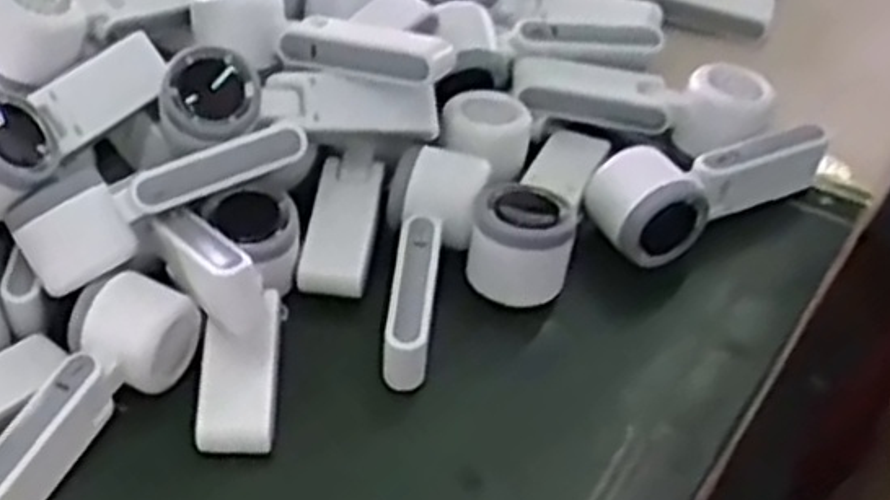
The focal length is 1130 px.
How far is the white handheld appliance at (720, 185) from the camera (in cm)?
71.5
